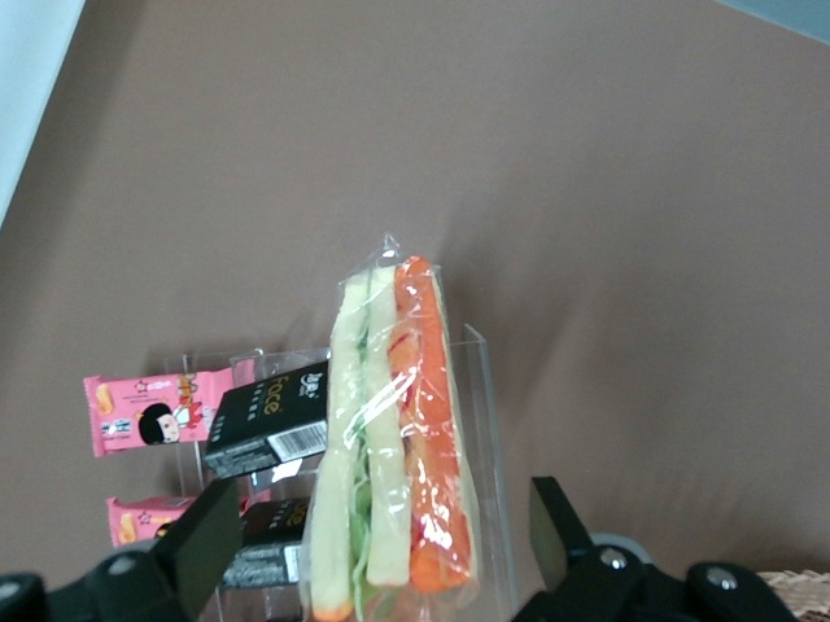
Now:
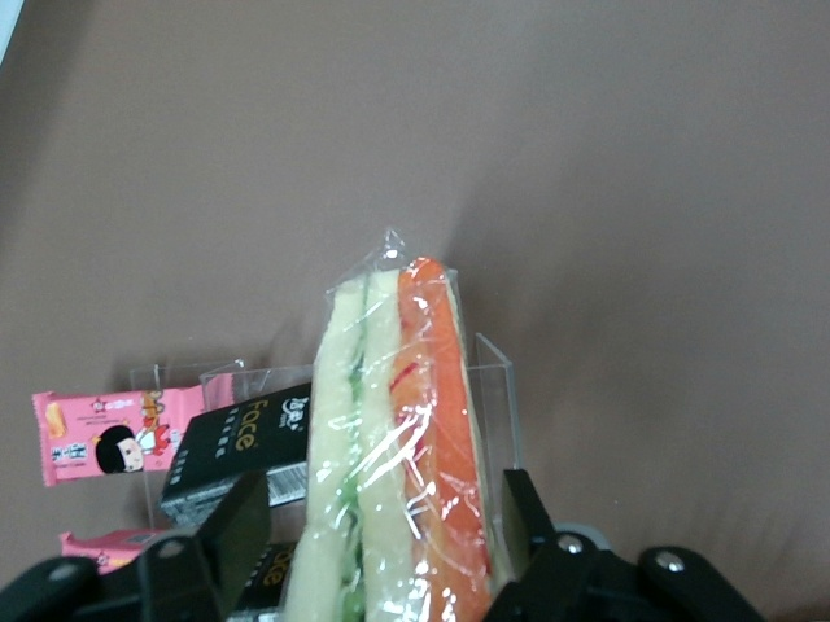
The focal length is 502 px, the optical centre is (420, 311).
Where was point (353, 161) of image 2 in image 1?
[356, 175]
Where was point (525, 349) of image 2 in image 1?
[508, 337]
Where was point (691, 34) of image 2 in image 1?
[648, 63]
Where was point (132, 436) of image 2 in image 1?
[170, 412]
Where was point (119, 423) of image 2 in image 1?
[159, 401]
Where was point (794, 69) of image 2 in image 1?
[735, 93]
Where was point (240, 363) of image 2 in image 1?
[259, 351]
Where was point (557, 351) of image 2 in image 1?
[535, 339]
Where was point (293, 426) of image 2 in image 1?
[311, 395]
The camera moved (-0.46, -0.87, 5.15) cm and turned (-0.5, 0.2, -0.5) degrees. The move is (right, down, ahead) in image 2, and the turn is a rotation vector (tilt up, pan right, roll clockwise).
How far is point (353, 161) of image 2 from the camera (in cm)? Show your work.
Same point in image 1: (356, 175)
Lens distortion: small
Corrected for the turn = (356, 175) rotated by (0.5, -0.2, 0.5) degrees = (355, 170)
Shift in y = 170 − 161 = 9 px, too small to triangulate
Depth ≈ 34.7 cm
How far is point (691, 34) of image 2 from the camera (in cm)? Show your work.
Same point in image 1: (648, 63)
Lens distortion: small
Corrected for the turn = (648, 63) rotated by (0.5, -0.2, 0.5) degrees = (649, 60)
Shift in x = 649 − 691 = -42 px
Pixels from centre = 649 − 420 = 229 px
Depth = (focal length × move right − pixels from centre × move ahead) ÷ shift = (502 × (-0.46) − 229 × 5.15) ÷ (-42) = (-230.92 − 1179.35) ÷ (-42) = -1410.27 ÷ (-42) = 33.6 cm
